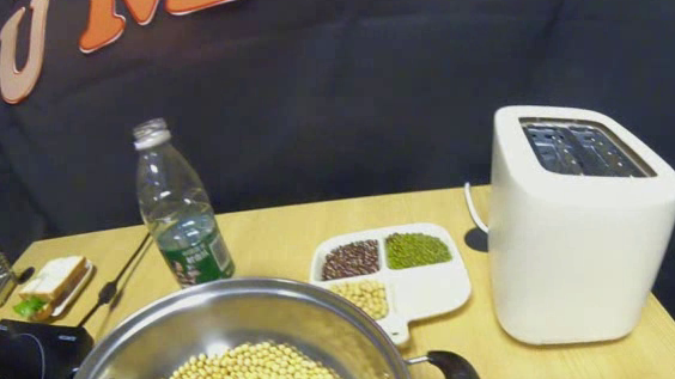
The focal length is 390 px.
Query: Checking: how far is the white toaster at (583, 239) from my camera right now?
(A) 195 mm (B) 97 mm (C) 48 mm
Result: A
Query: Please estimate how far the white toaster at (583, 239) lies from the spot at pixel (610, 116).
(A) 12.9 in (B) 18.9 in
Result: B
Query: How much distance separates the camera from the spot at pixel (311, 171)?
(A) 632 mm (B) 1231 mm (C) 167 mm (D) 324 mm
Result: A
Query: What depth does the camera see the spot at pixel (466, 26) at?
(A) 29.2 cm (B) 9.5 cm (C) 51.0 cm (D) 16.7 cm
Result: C
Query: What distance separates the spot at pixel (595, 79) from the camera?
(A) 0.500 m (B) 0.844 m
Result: A
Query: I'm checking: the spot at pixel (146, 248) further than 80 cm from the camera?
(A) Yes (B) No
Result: B
